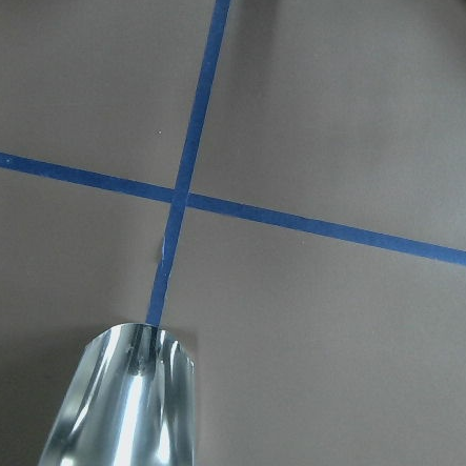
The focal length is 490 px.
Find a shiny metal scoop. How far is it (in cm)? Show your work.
Location: (126, 410)
Endpoints: (66, 394), (194, 394)
Apparent span = 194 − 66 = 128 px
True span ≈ 8.3 cm
Depth = focal length × true span ÷ apparent span = 490 × 8.3 ÷ 128 = 31.8 cm
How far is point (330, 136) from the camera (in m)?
0.341
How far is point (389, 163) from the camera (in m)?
0.343
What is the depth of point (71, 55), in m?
0.332
